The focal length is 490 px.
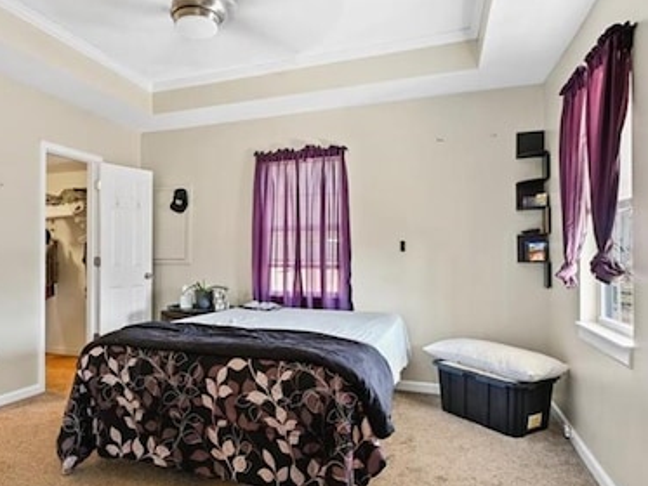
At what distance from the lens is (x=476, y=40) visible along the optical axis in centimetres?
373

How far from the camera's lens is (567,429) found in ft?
10.7

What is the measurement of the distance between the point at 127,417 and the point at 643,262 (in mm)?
2422

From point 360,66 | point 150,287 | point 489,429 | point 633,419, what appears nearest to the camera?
point 633,419

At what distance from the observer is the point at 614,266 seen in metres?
2.38

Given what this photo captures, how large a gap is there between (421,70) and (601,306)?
207 cm

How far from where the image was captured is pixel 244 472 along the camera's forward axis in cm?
222

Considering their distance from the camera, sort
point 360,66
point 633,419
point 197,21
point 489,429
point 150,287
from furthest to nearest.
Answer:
point 150,287
point 360,66
point 489,429
point 197,21
point 633,419

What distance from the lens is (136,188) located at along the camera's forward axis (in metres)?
4.81

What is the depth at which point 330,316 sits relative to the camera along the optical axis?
12.7 feet

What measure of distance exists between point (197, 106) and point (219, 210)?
1043mm

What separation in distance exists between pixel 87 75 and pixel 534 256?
3788mm

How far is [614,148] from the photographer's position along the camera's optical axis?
230 cm

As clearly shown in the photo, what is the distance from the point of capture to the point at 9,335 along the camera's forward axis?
3.56 meters

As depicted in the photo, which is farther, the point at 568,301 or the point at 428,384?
the point at 428,384

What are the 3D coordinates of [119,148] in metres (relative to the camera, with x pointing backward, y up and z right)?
(-4.83, 0.97, -2.11)

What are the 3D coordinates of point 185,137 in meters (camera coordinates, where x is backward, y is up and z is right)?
(-5.05, 1.10, -1.48)

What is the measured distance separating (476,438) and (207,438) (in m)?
1.79

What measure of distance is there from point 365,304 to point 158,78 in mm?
2827

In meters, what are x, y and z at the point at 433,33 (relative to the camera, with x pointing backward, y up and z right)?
(-3.77, 1.54, 0.78)

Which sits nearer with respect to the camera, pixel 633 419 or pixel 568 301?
pixel 633 419

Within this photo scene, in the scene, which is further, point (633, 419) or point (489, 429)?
point (489, 429)

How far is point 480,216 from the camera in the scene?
424 centimetres
